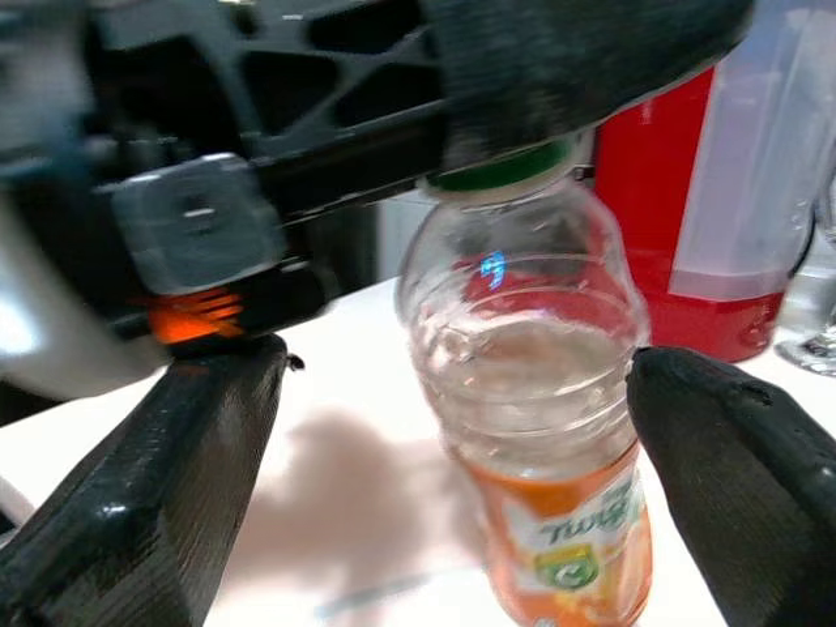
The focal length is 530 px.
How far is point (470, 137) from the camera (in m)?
0.074
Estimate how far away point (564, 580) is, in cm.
16.1
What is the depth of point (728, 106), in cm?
33.9
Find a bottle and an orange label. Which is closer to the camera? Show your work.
Bottle: at (524, 314), depth ≈ 12.4 cm
Orange label: at (570, 561), depth ≈ 15.7 cm
Depths: 12.4 < 15.7
Closer to the camera: bottle
